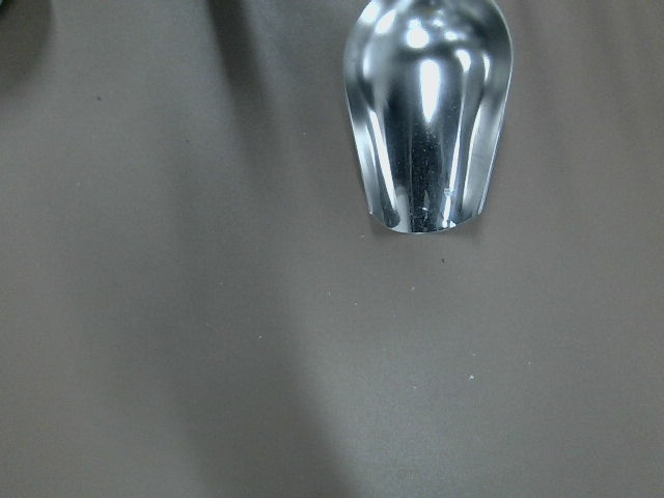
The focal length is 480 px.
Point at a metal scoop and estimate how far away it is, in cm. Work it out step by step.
Position in the image: (427, 62)
Edges: (351, 116), (502, 116)
Apparent span = 502 - 351 = 151 px
Actual span ~ 9.2 cm
Depth = focal length * actual span / apparent span = 480 * 9.2 / 151 = 29.2 cm
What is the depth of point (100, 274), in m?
0.320
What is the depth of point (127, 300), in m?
0.320
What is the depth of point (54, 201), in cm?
31.9
